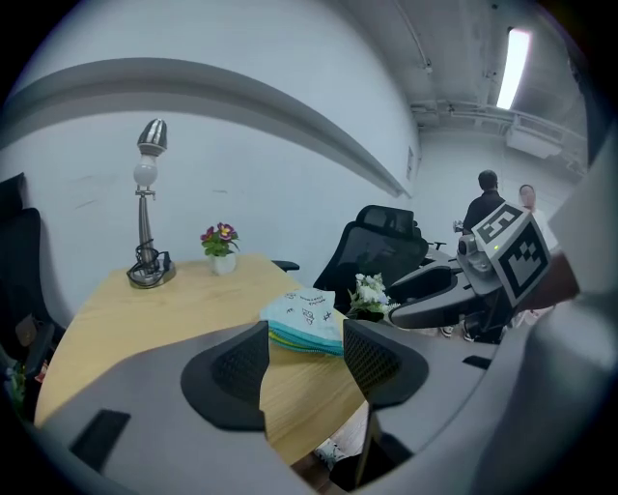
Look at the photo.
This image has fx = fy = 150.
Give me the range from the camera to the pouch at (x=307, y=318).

about 21.7 centimeters

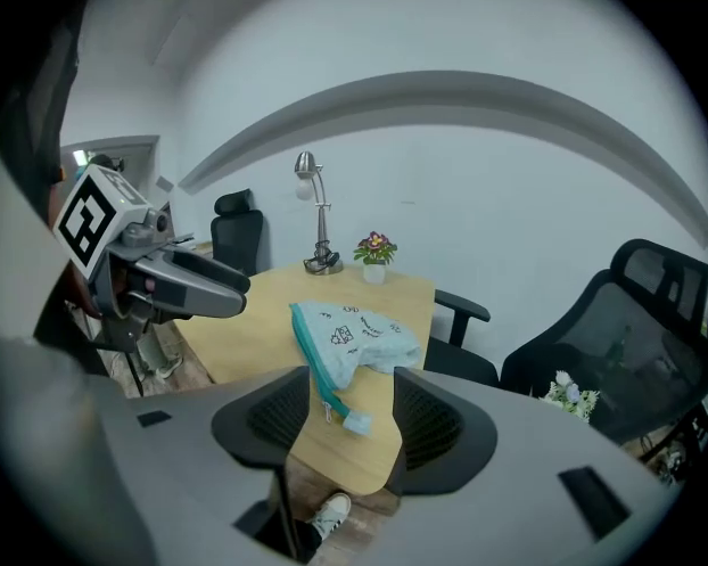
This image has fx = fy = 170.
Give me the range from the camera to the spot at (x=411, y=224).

about 72.3 centimeters

